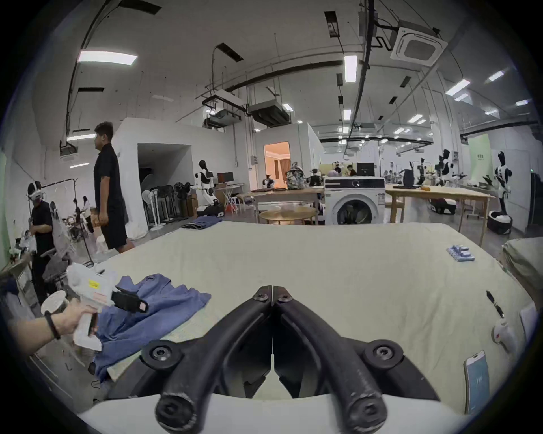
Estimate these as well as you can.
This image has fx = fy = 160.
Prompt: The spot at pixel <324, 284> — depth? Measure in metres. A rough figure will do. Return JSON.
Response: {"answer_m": 0.46}

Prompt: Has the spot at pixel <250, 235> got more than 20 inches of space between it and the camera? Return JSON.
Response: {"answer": true}

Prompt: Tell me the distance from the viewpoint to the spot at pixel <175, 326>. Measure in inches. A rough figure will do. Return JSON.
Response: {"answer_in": 12}

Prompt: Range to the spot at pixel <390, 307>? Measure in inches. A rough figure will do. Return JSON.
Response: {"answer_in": 12}

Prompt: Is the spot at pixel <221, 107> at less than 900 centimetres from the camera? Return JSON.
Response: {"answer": true}

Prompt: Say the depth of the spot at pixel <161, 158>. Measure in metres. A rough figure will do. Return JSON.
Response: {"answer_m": 5.13}

